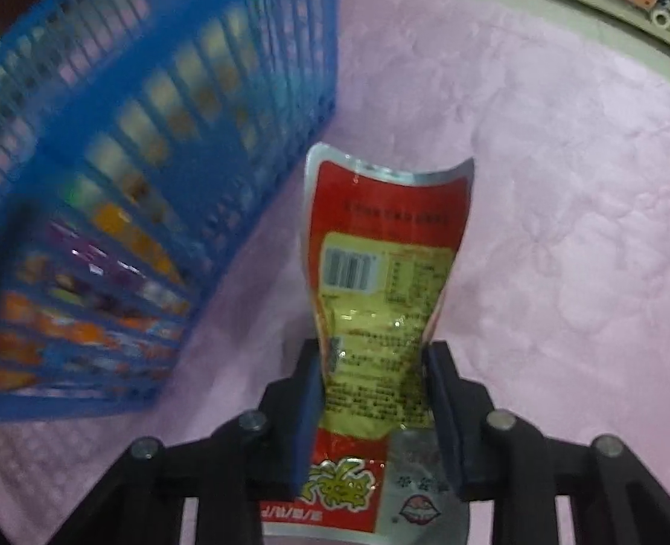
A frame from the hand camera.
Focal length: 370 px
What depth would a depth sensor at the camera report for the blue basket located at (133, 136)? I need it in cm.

7.7cm

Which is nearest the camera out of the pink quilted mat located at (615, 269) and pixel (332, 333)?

Pixel (332, 333)

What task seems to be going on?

A gripper seems to be moving a packaged item into or out of a basket.

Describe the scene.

A black two-fingered gripper holds a shiny sealed packet over a pale pink, wrinkled-looking surface. To the left is a blue plastic basket with slatted sides, holding various colorful items.

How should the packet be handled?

Grip it gently but firmly around the middle so it doesn't slip or burst.

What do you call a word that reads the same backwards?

A palindrome

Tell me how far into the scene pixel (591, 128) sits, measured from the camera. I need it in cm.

17.6cm

